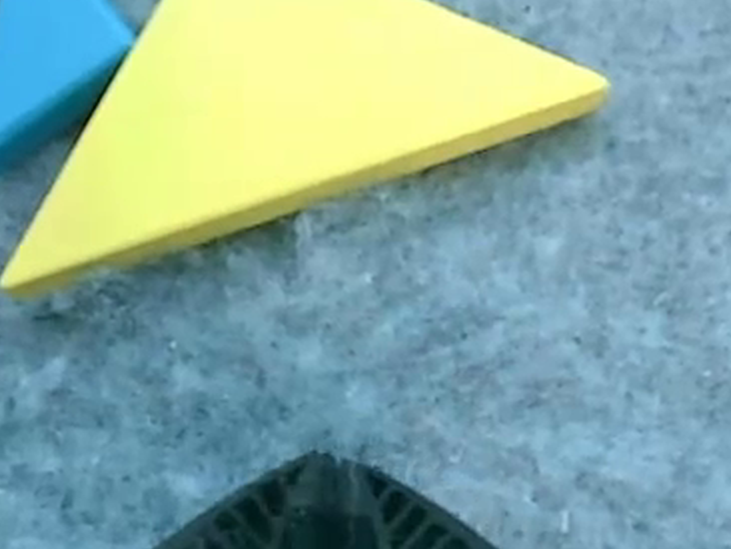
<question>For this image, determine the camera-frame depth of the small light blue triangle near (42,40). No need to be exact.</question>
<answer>about 14 cm</answer>
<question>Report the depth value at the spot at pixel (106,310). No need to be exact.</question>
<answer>about 14 cm</answer>
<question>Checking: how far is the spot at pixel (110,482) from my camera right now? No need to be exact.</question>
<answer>about 14 cm</answer>
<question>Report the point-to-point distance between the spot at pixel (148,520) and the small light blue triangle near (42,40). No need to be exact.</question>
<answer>about 7 cm</answer>
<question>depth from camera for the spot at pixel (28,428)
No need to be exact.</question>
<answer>about 14 cm</answer>
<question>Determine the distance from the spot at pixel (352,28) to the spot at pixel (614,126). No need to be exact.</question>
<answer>about 4 cm</answer>
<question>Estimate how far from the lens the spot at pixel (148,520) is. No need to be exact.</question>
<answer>about 14 cm</answer>
